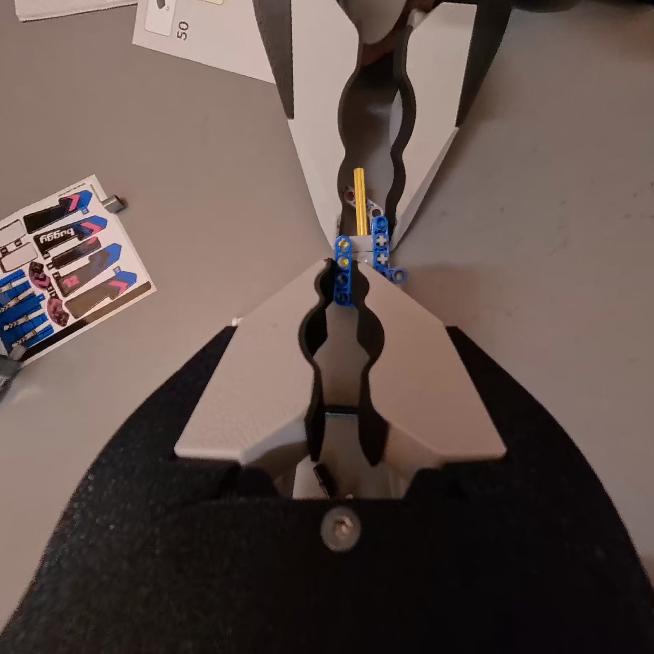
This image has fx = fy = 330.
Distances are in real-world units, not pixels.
Measure how far the point at <639, 137> and the point at <580, 97> are from each other.

Straight line: 0.043 m.

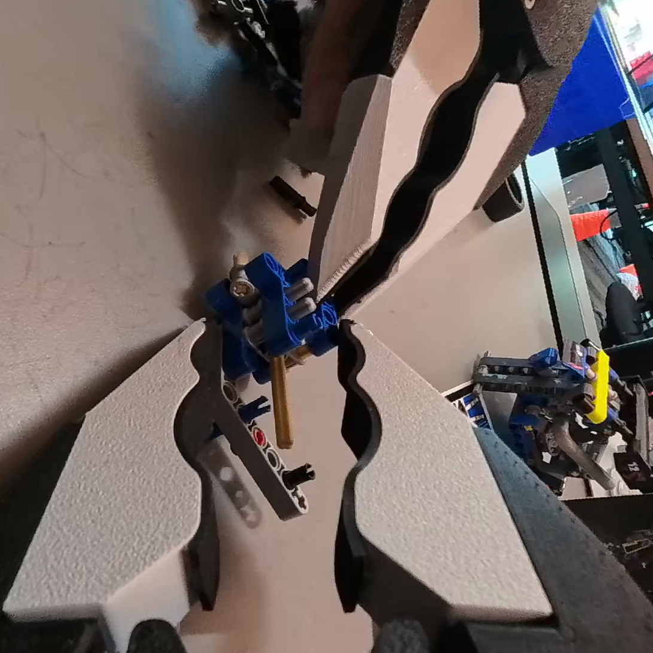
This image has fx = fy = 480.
Measure how far the point at <252, 333> and the point at <386, 502> are from each other.

Straight line: 0.078 m.

